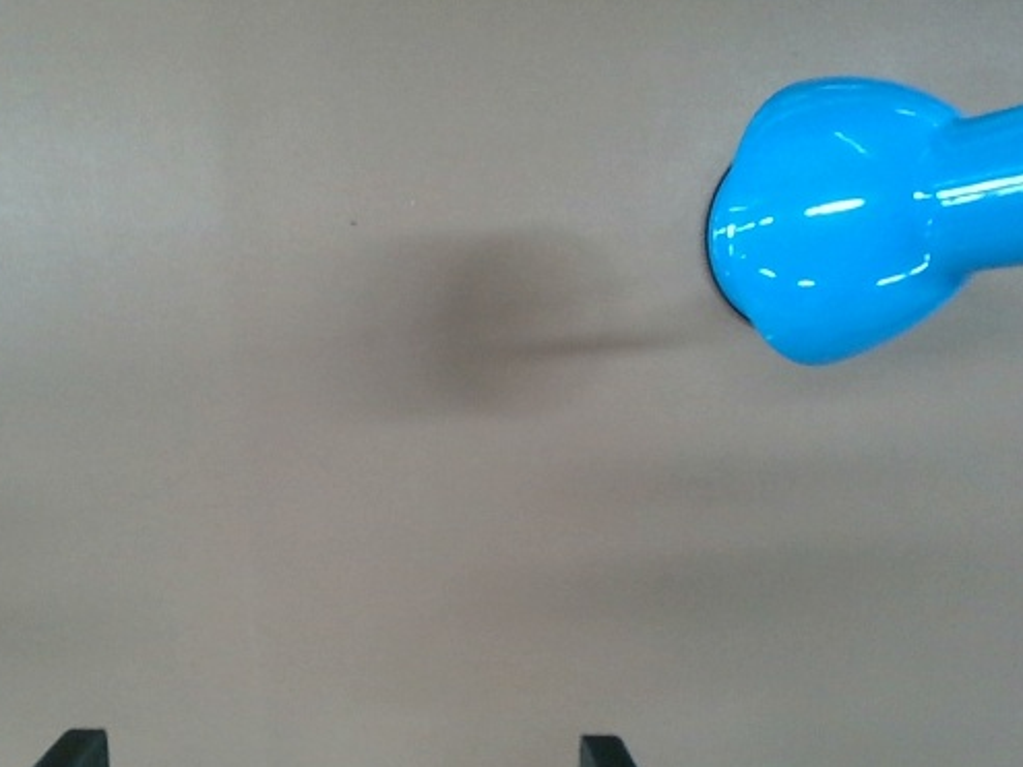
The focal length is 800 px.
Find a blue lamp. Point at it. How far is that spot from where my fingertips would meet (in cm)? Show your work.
Where the fingertips would meet: at (351, 751), depth ~ 16.4 cm
Blue lamp: at (864, 197), depth ~ 29.7 cm
Ahead = object depth - fingertip depth = 29.7 - 16.4 = 13.3 cm
Right of the fingertips ~ 18.4 cm
Down from the fingertips ~ -15.8 cm
Distance = sqrt(ahead**2 + right**2 + down**2) = sqrt(13.3**2 + 18.4**2 + (-15.8)**2) = 27.7 cm
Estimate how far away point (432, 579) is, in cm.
59.3
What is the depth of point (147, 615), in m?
0.59
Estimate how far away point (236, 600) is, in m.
0.59
